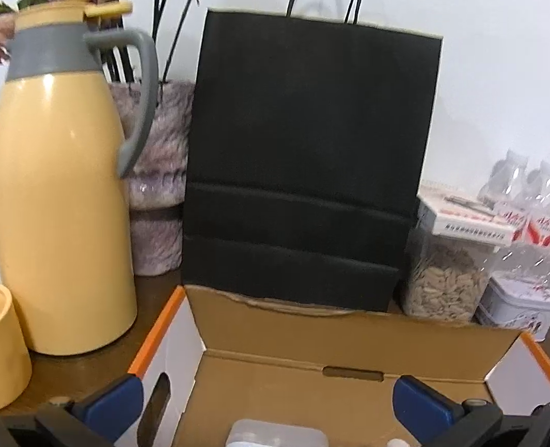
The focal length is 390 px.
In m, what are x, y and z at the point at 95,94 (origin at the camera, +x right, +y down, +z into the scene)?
(-0.149, -0.115, 0.288)

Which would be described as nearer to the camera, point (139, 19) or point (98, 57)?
point (98, 57)

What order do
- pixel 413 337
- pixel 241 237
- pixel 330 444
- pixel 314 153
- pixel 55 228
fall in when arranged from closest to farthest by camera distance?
pixel 330 444, pixel 55 228, pixel 413 337, pixel 314 153, pixel 241 237

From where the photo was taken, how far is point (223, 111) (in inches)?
16.04

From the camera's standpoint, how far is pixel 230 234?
0.446m

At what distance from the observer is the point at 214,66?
0.394 metres

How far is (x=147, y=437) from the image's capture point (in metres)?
0.209

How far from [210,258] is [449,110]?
37.9 cm

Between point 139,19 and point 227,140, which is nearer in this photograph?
point 227,140

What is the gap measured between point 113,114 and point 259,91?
15.8 centimetres

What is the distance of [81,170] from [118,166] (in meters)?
0.032

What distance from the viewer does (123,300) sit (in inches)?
13.93

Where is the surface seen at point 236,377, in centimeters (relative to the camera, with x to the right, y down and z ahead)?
(-3.4, 13.5, 31.7)

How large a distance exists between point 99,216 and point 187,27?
31.5 centimetres

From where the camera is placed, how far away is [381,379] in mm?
335

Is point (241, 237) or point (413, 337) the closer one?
point (413, 337)

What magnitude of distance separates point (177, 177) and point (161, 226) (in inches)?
2.66

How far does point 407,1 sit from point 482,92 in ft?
0.528

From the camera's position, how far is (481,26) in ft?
1.420

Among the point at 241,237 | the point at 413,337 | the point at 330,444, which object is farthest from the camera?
the point at 241,237

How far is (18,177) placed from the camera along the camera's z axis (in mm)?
258

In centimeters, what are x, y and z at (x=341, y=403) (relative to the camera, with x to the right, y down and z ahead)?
(5.9, 15.4, 30.2)

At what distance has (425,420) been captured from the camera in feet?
0.343
